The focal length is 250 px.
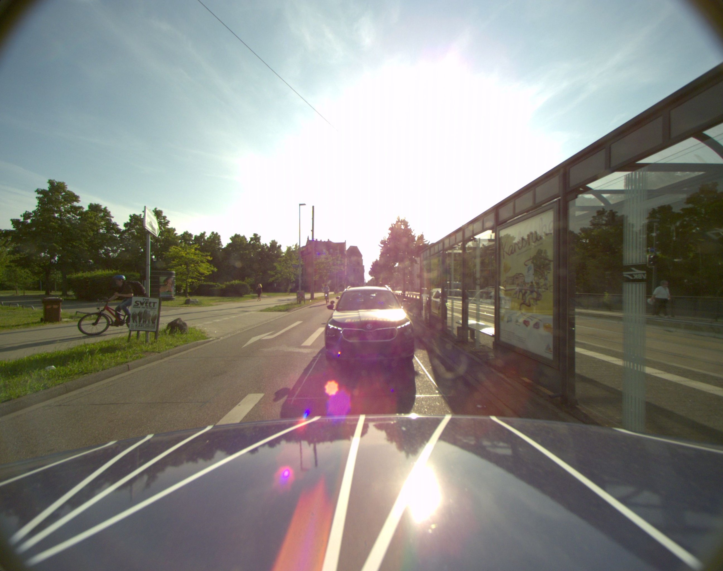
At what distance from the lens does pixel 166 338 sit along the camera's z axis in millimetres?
7054

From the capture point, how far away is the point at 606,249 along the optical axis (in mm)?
37269

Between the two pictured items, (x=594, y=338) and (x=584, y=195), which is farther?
(x=594, y=338)

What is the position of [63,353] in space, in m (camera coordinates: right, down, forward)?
(-6.89, 1.51, 5.84)

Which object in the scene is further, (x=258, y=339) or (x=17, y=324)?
(x=17, y=324)

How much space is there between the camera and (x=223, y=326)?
10591mm

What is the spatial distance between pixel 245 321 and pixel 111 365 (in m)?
7.02

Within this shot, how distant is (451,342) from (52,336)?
463 inches

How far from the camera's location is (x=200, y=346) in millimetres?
7181

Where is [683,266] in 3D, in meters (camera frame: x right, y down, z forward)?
(29.80, -1.97, 23.61)

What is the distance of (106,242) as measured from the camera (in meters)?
34.7

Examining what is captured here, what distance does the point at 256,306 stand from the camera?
1936 cm

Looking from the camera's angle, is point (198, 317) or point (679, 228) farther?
point (679, 228)

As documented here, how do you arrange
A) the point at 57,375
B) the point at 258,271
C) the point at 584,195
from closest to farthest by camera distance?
the point at 584,195 < the point at 57,375 < the point at 258,271

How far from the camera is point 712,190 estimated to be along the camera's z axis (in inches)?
110

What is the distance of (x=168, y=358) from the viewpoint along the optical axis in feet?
19.7

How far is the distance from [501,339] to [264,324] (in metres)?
10.3

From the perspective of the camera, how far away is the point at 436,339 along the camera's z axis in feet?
23.0

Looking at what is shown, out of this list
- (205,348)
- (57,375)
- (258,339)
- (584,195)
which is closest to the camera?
(584,195)

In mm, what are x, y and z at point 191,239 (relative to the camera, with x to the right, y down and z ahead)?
(-28945, -8323, 42967)

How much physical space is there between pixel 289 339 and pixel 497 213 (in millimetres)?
6897

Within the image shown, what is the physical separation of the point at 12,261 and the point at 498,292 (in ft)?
95.1

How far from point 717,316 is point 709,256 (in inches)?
518
